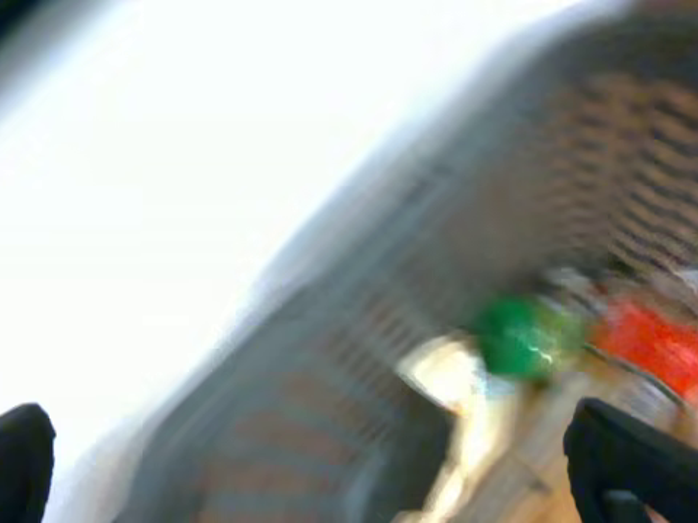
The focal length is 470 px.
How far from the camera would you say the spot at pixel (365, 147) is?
approx. 0.498 metres
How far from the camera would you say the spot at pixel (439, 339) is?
approx. 0.404 metres
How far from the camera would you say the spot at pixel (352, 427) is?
approx. 0.385 metres
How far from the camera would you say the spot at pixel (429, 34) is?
approx. 0.470 metres
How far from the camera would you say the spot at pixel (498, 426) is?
approx. 0.371 metres
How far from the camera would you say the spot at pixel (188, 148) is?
approx. 0.355 metres
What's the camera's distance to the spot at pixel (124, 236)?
approx. 0.358 metres
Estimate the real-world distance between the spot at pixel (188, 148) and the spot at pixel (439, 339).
approx. 0.255 metres
